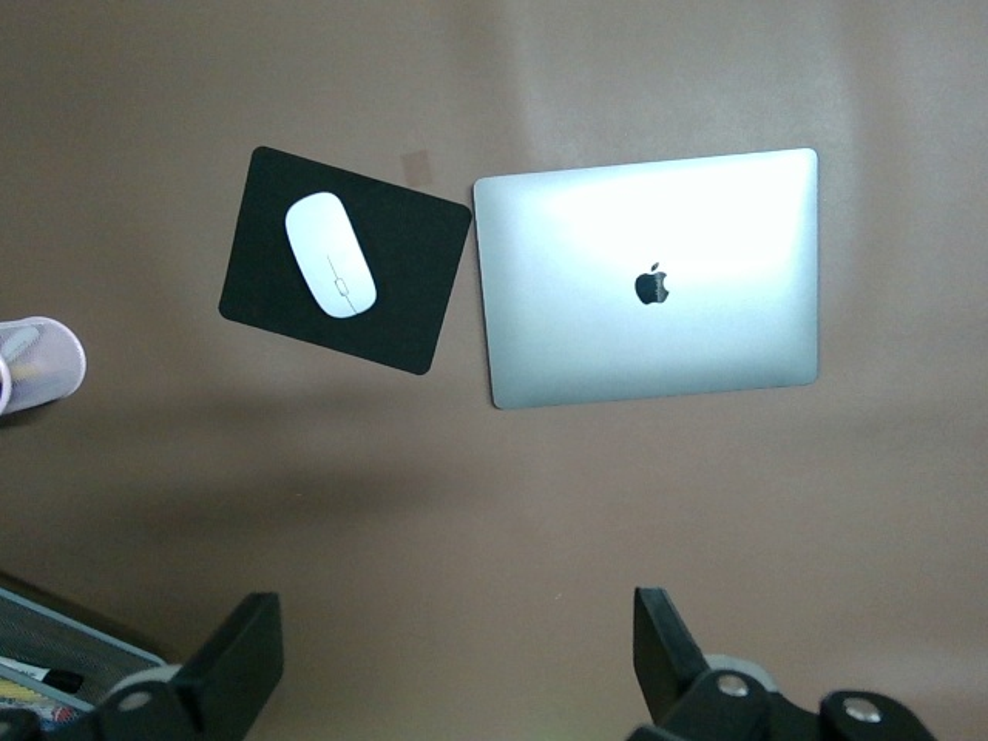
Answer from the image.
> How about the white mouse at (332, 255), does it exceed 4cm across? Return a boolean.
True
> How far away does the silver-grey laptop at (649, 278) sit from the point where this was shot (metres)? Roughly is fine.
0.54m
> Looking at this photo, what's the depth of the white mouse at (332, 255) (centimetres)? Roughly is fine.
53cm
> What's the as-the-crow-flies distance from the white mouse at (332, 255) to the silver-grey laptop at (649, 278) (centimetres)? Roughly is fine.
28cm
